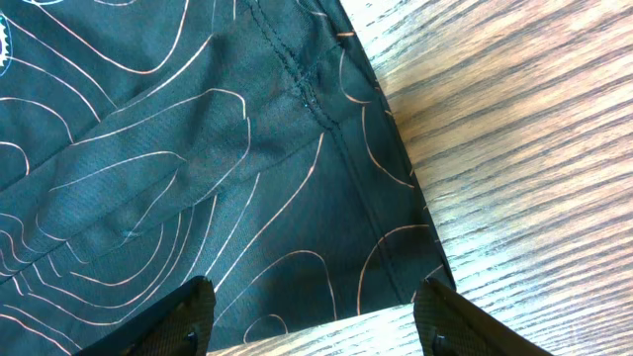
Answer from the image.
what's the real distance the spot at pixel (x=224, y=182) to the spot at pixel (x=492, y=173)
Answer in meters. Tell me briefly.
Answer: About 0.102m apart.
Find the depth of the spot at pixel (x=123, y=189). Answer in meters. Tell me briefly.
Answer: Estimated at 0.138m.
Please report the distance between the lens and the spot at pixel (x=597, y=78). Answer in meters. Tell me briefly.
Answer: Maybe 0.100m.
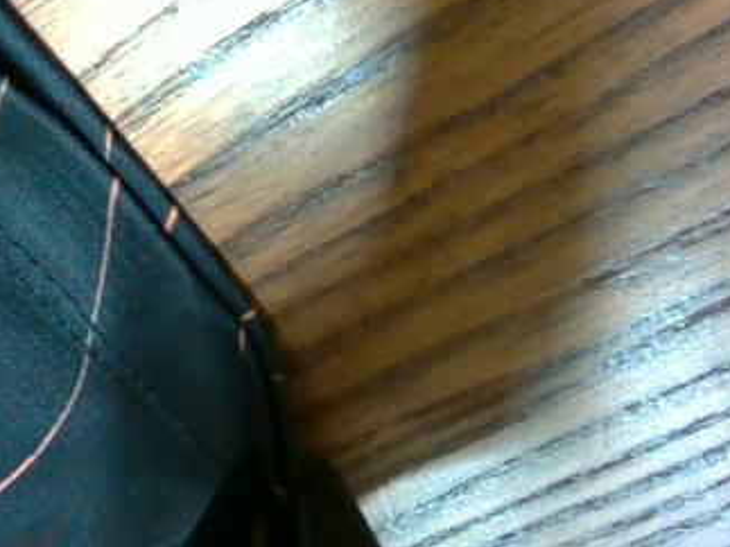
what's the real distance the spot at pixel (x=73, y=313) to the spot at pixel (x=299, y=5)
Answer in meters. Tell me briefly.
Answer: About 0.046m apart.
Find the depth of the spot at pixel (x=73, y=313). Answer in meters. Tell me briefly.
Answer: Estimated at 0.088m.
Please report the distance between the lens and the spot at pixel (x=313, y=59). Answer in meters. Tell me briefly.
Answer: Maybe 0.074m.
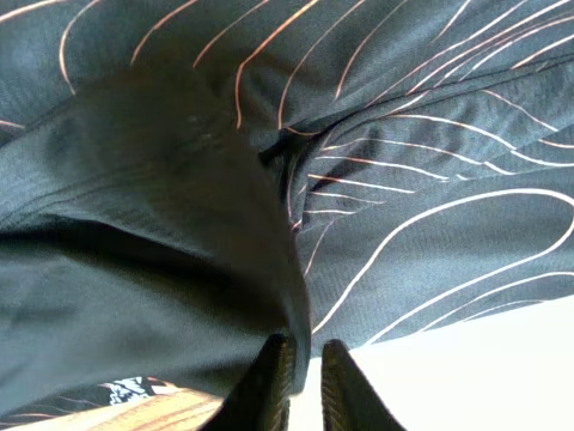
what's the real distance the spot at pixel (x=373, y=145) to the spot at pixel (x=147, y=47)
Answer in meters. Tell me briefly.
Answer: About 0.080m apart.
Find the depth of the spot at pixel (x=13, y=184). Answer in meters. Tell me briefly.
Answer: Estimated at 0.136m.
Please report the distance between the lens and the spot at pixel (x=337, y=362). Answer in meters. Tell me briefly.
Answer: Maybe 0.075m.
